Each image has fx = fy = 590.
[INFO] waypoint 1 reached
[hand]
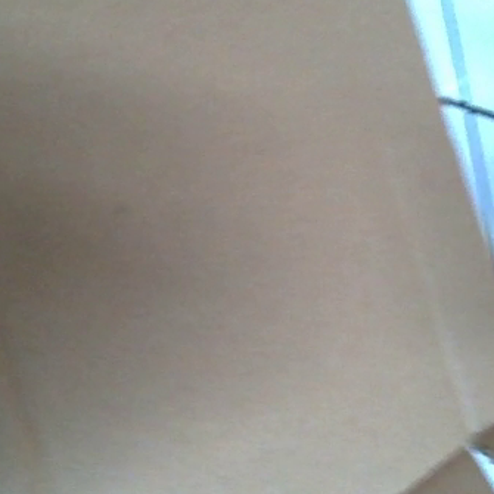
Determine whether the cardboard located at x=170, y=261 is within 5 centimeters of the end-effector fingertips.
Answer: no
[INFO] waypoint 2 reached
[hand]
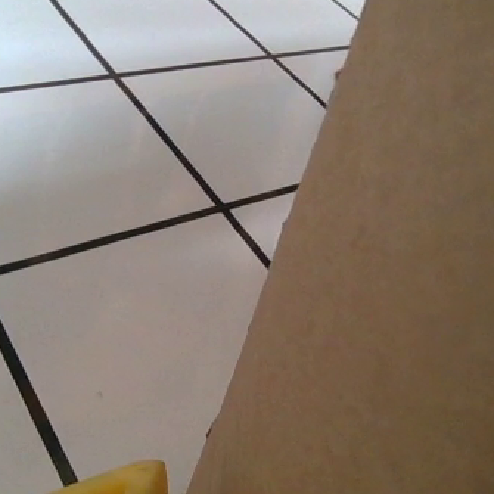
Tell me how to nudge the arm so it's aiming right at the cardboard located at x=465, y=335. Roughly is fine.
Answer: right 2 centimeters, then up 5 centimeters
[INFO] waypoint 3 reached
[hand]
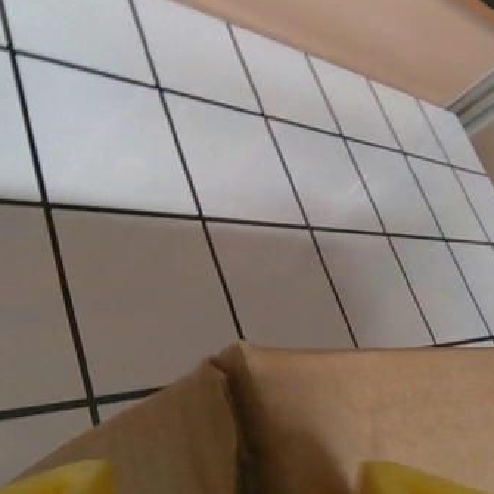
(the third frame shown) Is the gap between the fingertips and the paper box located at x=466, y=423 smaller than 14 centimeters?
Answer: yes
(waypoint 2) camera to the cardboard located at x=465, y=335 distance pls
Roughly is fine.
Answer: 5 centimeters
